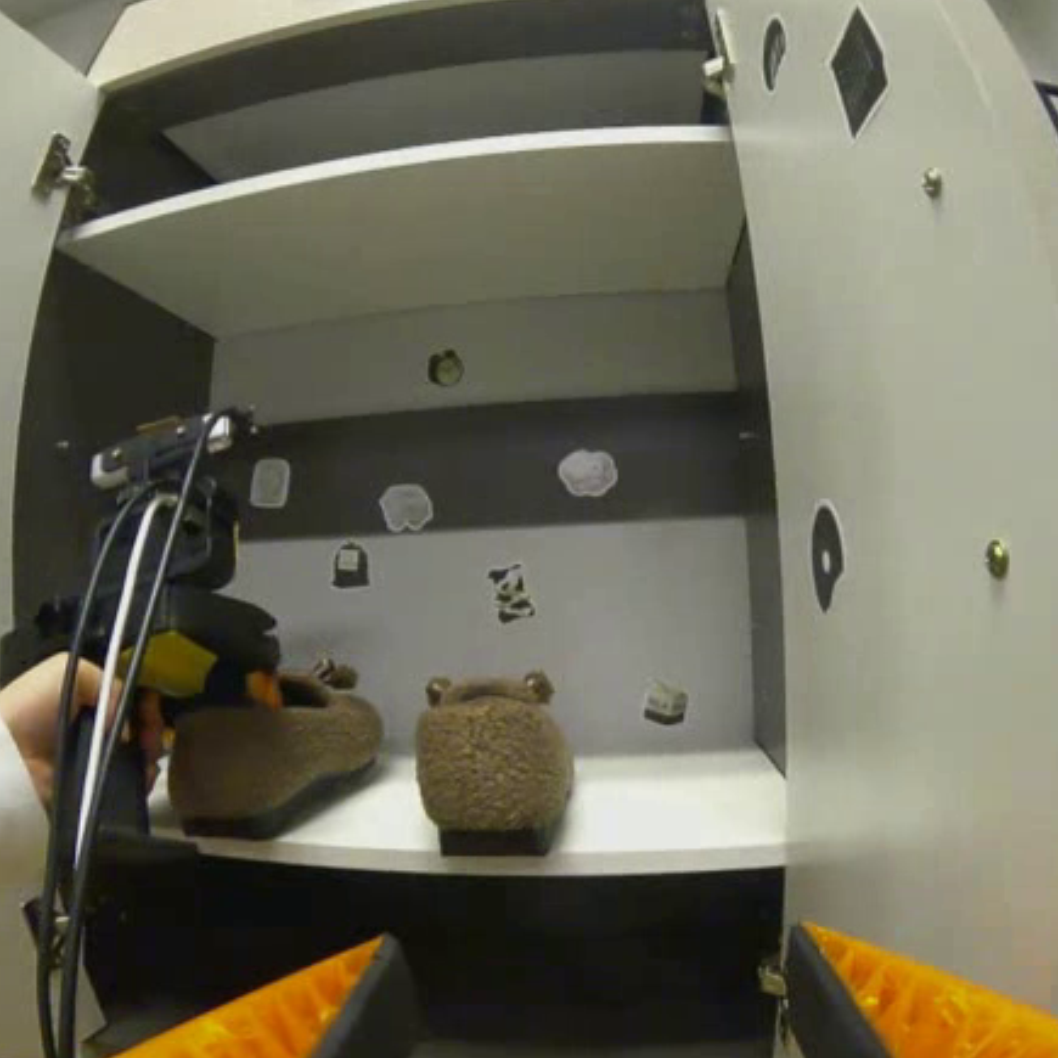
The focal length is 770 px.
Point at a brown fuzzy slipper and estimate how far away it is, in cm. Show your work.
Position in the image: (492, 743)
Edges: (417, 762), (572, 762)
Size in the image = 572 − 417 = 155 px
Physical size ≈ 7.9 cm
Depth = focal length × physical size ÷ size in the image = 770 × 7.9 ÷ 155 = 39.2 cm
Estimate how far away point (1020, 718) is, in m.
0.143
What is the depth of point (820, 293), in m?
0.269
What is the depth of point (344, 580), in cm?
68.4
